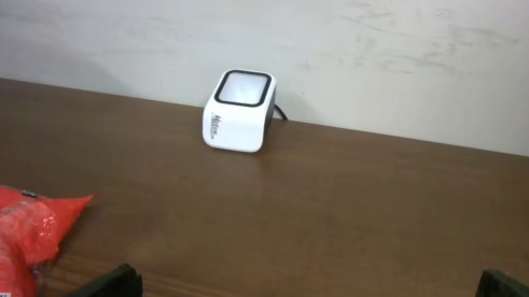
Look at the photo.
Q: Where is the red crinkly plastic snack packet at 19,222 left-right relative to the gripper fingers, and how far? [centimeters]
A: 23.5 cm left or so.
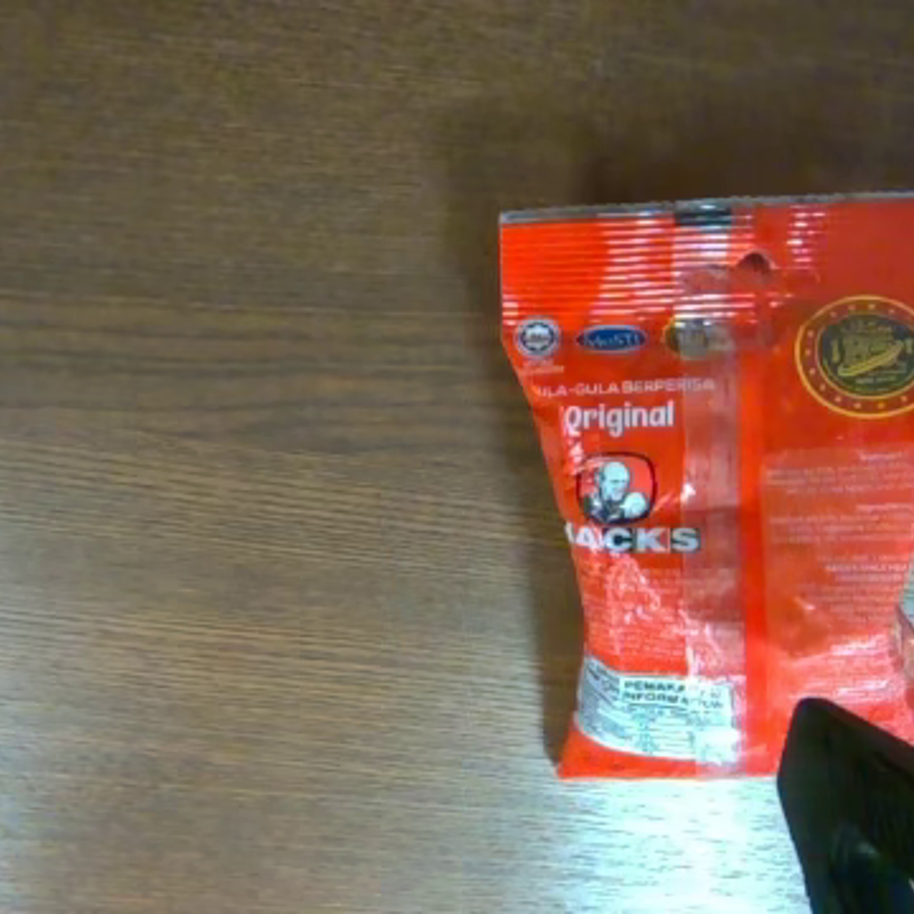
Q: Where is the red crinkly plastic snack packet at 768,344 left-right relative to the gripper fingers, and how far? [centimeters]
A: 8.4 cm right or so.
